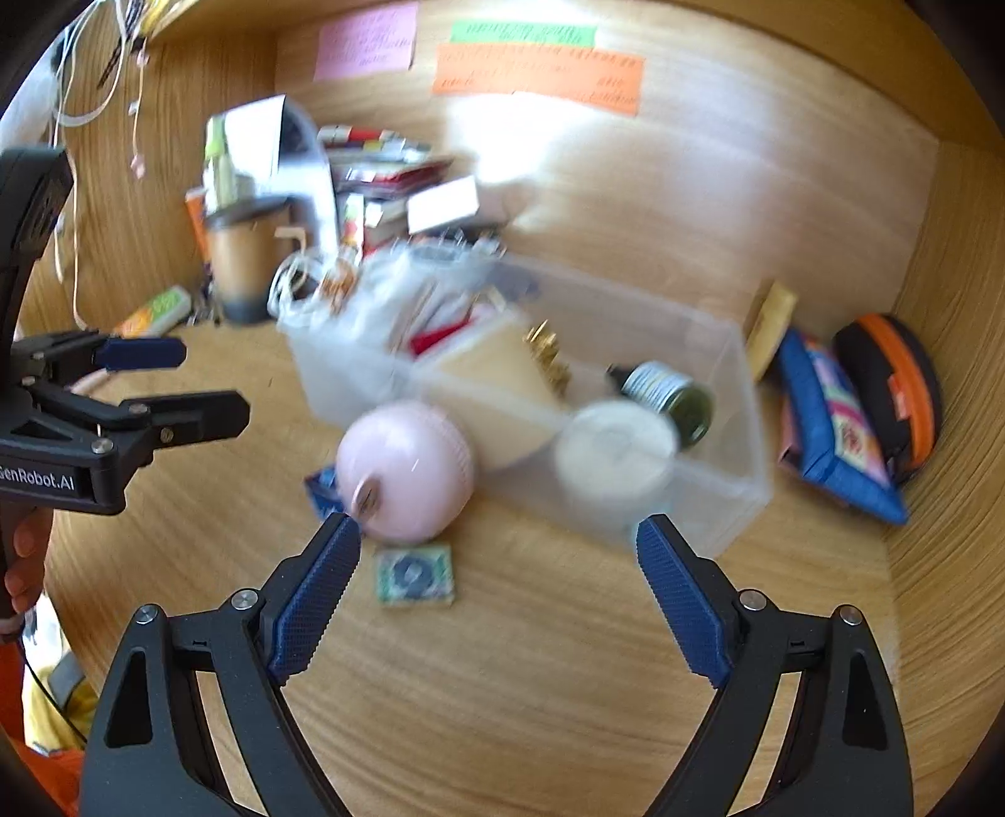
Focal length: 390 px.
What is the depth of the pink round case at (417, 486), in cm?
16.6
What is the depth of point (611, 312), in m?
0.268
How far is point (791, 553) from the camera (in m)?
0.186
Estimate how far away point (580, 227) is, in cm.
34.3
